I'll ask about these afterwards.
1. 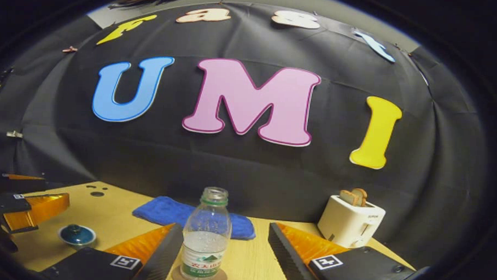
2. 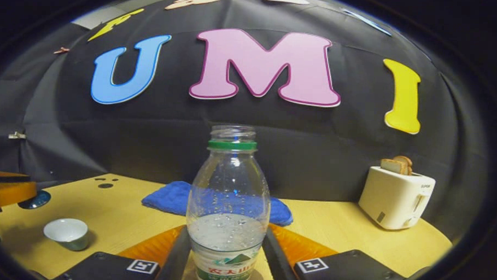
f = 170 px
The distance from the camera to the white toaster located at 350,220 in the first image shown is 34.7 cm.
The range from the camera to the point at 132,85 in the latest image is 39.4 cm.
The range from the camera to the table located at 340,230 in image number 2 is 26.4 cm.
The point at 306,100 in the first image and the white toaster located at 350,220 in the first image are 42.5 cm apart.
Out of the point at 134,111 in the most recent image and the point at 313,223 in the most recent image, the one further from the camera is the point at 134,111 in the most recent image.
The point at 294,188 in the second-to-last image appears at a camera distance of 51.2 cm.
